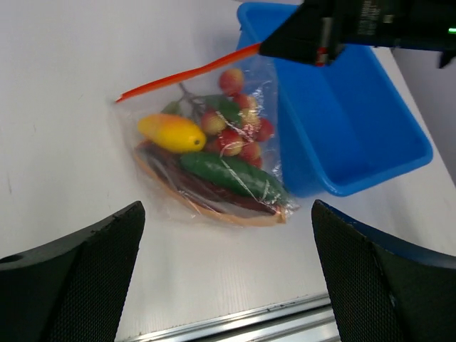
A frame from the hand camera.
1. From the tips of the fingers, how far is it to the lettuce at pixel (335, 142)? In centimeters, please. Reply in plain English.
The camera can't see the lettuce from here.
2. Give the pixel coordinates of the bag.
(214, 157)
